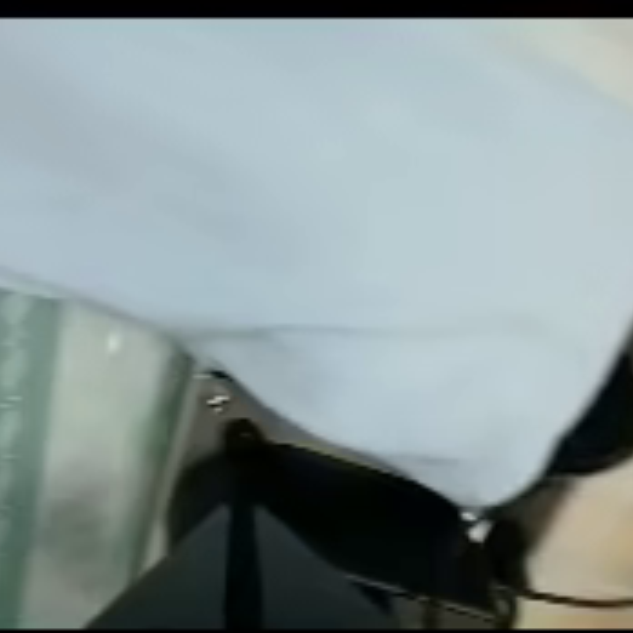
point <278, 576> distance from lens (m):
0.15
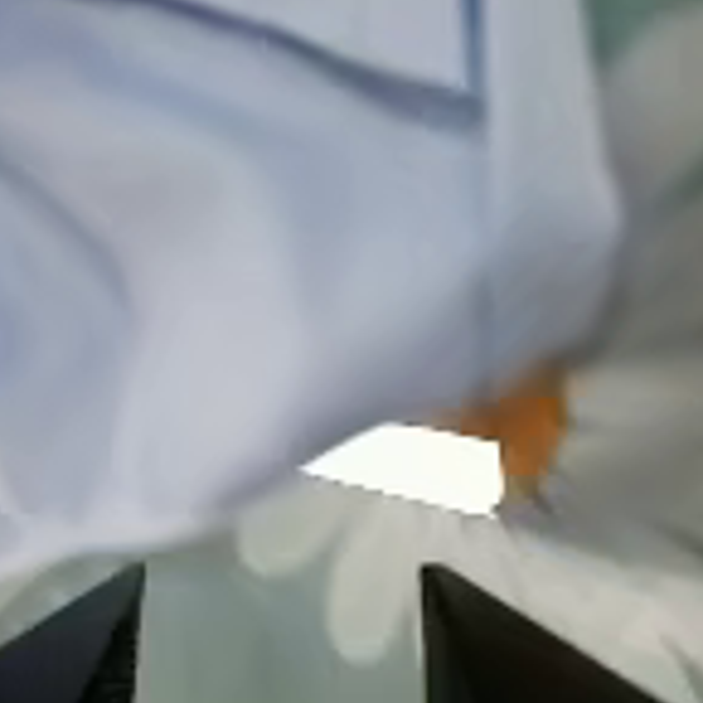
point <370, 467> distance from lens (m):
0.18
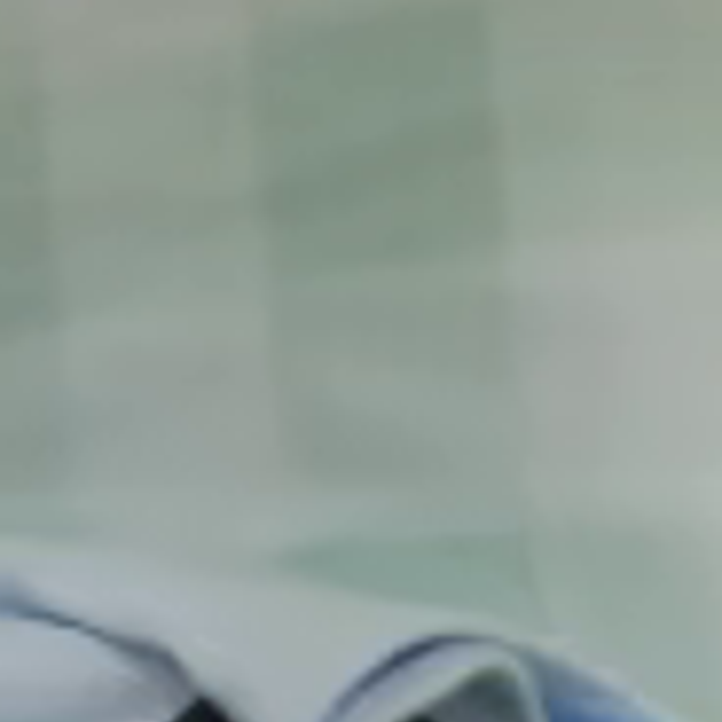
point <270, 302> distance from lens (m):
0.28
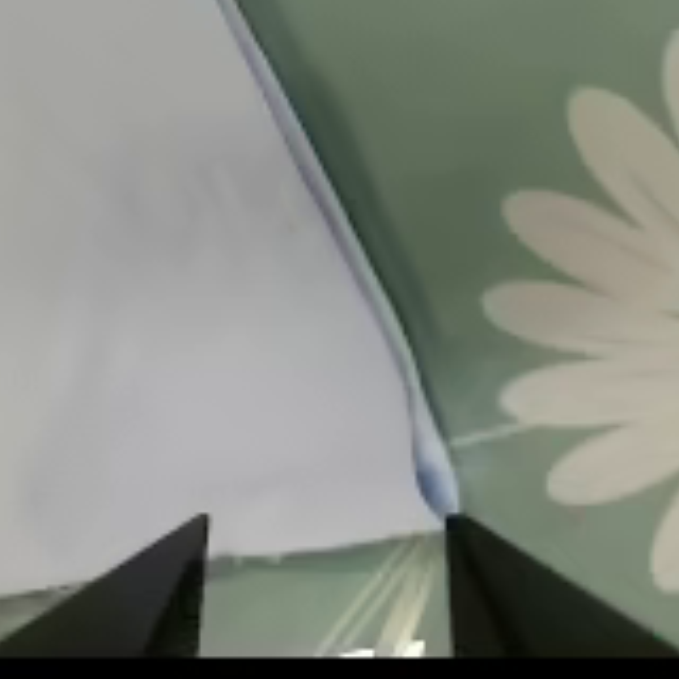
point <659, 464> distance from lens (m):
0.20
